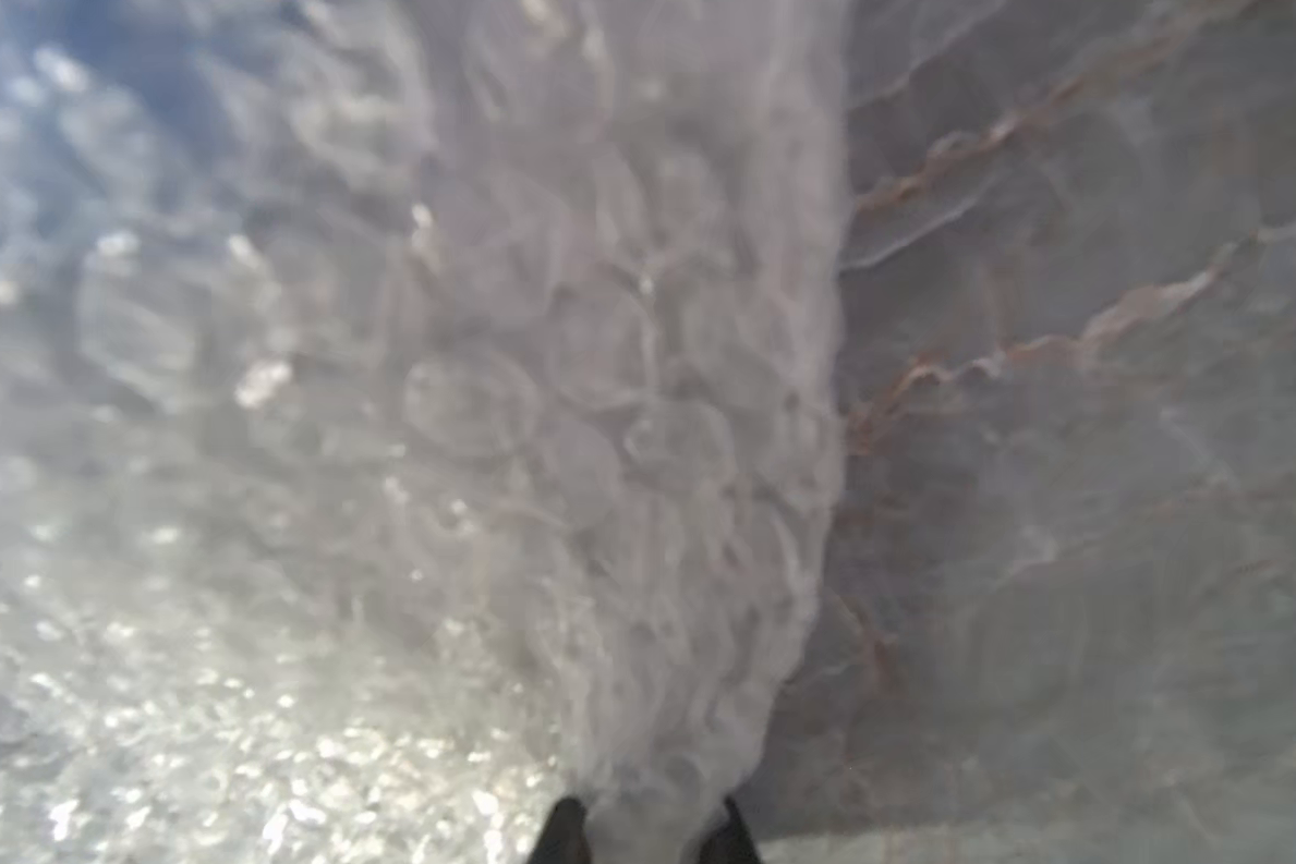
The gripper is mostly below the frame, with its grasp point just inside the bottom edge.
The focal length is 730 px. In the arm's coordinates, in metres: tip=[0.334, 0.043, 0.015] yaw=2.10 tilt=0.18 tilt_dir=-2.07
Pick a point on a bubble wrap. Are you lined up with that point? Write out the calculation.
Bubble wrap: pixel (74, 712)
Where the gripper would land: (639, 848)
Error right in the picture ≈ -0.078 m
Error up in the picture ≈ 0.012 m
Picture right, in the arm's axes = (cos(yaw), sin(yaw)) = (cos(2.10), sin(2.10)) = (-0.505, 0.863)
Picture up, in the arm's axes = (-sin(yaw), cos(yaw)) = (-0.863, -0.505)
Move = error right * picture right + error up * picture up = -0.078 * (-0.505, 0.863) + 0.012 * (-0.863, -0.505) = (0.029, -0.073) m
Target = tip + move = (0.334, 0.043) + (0.029, -0.073) = (0.363, -0.030) m
Length of the move = sqrt(0.029^2 + (-0.073)^2) = 0.079 m
Lined up (within 0.02 m)? 0.079 >= 0.02, so no
